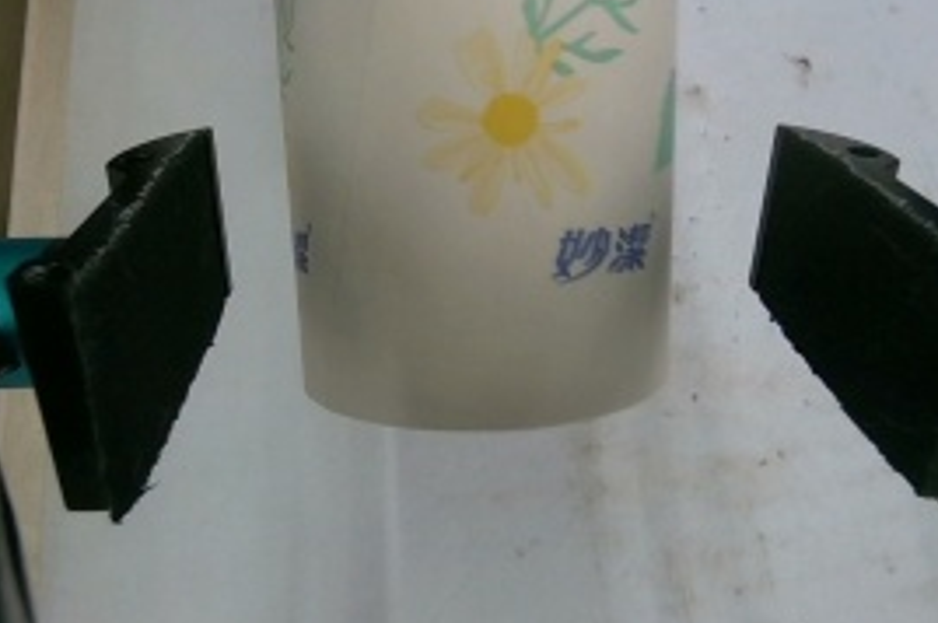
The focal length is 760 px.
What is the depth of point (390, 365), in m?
0.09
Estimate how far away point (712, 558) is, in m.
0.21
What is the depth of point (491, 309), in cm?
8.3
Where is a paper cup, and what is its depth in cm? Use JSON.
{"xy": [477, 15], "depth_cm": 7.7}
